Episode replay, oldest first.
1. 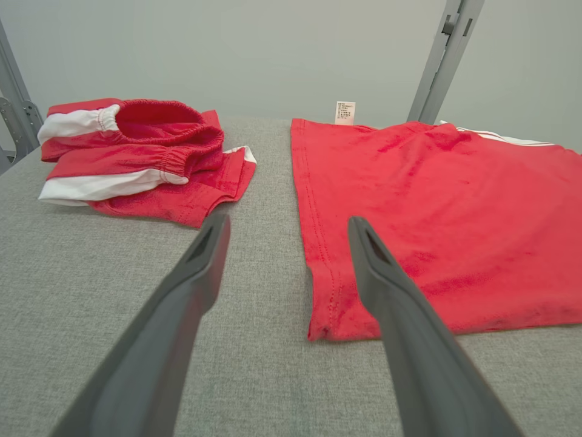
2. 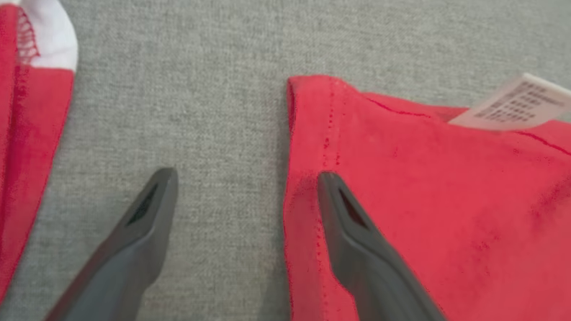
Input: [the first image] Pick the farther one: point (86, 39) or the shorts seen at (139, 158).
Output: Point (86, 39) is deeper.
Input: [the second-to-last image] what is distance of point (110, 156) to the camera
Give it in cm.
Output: Somewhere near 22.5 cm.
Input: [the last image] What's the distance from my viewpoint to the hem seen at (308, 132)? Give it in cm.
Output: I'd estimate 11.8 cm.
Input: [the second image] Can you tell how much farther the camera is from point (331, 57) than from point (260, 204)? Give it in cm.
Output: Point (331, 57) is 2.3 cm farther back.
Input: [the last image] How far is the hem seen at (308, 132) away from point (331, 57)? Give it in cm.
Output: Best guess: 3.3 cm.
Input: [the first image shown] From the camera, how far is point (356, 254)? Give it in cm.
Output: 9.4 cm.
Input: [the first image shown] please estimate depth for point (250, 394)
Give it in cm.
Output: 15.9 cm.
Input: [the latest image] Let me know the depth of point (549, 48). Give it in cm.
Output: It's about 18.7 cm away.
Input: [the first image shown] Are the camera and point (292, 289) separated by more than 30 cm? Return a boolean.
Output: false
